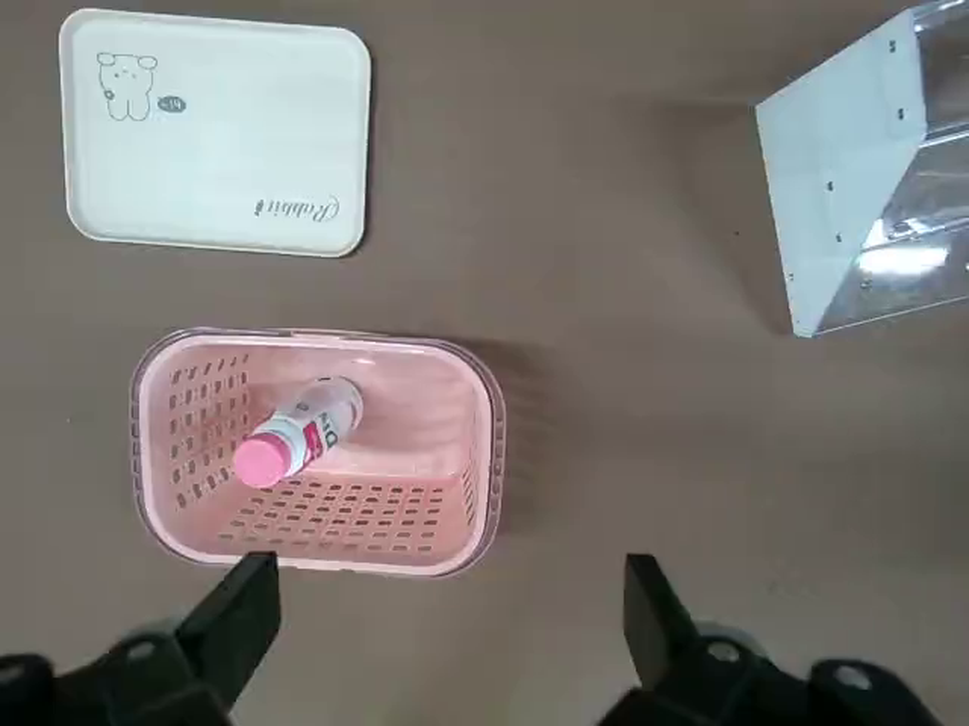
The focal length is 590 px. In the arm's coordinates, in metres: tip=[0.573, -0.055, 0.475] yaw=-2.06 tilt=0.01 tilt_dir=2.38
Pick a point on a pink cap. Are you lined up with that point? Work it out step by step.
Pink cap: at (261, 460)
Where the gripper would land: (484, 382)
Error right in the image ~ -0.165 m
Error up in the image ~ -0.054 m
Image right, in the arm's axes = (cos(yaw), sin(yaw)) = (cos(-2.06), sin(-2.06)) = (-0.470, -0.883)
Image up, in the arm's axes = (-sin(yaw), cos(yaw)) = (0.883, -0.470)
Move = error right * image right + error up * image up = -0.165 * (-0.470, -0.883) + (-0.054) * (0.883, -0.470) = (0.030, 0.171) m
Target = tip + move = (0.573, -0.055) + (0.030, 0.171) = (0.603, 0.116) m
Distance to move = sqrt(0.030**2 + 0.171**2) = 0.174 m
Lined up (within 0.02 m)? 0.174 >= 0.02, so no
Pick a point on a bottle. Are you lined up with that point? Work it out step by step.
Bottle: at (308, 427)
Where the gripper would land: (484, 382)
Error right in the image ~ -0.146 m
Error up in the image ~ -0.040 m
Image right, in the arm's axes = (cos(yaw), sin(yaw)) = (cos(-2.06), sin(-2.06)) = (-0.470, -0.883)
Image up, in the arm's axes = (-sin(yaw), cos(yaw)) = (0.883, -0.470)
Move = error right * image right + error up * image up = -0.146 * (-0.470, -0.883) + (-0.040) * (0.883, -0.470) = (0.033, 0.148) m
Target = tip + move = (0.573, -0.055) + (0.033, 0.148) = (0.606, 0.093) m
Distance to move = sqrt(0.033**2 + 0.148**2) = 0.152 m
Lined up (within 0.02 m)? 0.152 >= 0.02, so no
